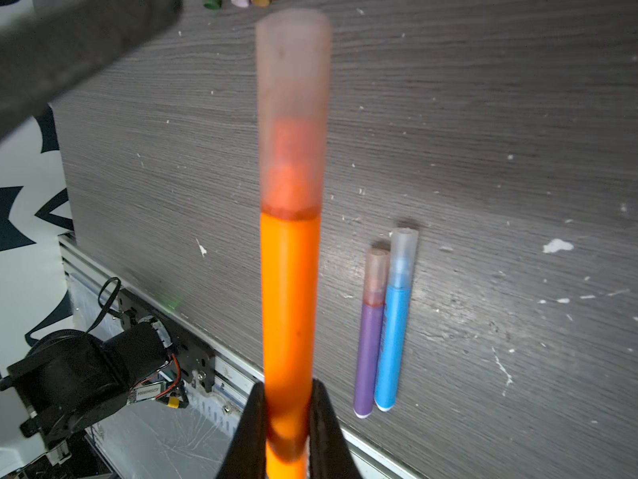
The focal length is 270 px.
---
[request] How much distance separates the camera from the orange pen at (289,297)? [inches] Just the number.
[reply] 2.6
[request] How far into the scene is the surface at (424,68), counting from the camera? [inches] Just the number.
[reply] 6.2
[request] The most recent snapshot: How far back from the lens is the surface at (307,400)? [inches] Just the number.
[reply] 3.0
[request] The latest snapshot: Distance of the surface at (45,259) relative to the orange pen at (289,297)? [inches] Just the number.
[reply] 25.9
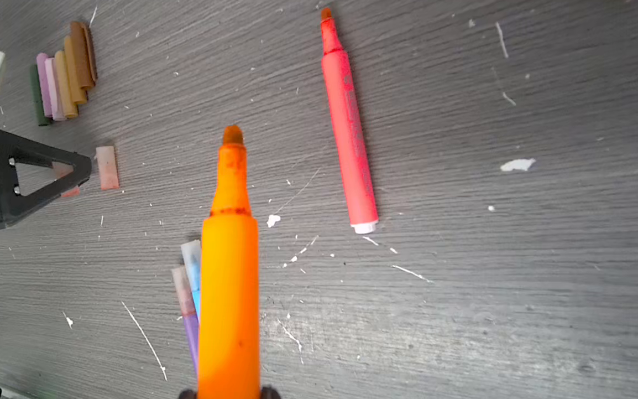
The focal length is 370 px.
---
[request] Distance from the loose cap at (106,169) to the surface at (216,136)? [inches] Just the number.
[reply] 4.8
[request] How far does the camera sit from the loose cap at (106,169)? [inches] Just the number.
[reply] 12.0
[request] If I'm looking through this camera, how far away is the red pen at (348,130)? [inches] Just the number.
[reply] 8.6
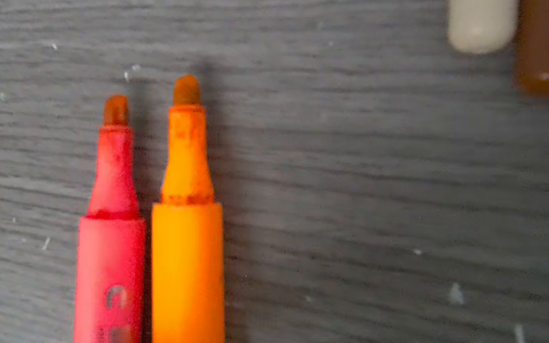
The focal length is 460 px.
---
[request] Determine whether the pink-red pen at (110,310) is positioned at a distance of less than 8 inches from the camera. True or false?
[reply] True.
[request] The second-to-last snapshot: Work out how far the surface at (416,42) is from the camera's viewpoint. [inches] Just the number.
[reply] 8.5
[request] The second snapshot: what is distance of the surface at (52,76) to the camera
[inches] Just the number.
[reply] 12.4
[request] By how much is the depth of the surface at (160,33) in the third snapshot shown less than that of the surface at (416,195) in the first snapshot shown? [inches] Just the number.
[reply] 2.8
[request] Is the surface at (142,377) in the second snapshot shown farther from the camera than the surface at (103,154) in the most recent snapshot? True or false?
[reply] True.
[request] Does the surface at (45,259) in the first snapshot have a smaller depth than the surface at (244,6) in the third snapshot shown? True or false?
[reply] False.
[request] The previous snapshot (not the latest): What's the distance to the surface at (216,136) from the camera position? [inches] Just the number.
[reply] 10.6
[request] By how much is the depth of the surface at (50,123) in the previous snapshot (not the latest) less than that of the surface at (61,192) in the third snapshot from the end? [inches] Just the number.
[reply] 4.4
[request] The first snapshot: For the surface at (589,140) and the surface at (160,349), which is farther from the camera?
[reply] surface at (160,349)
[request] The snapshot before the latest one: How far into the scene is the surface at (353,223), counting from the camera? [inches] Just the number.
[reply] 8.9
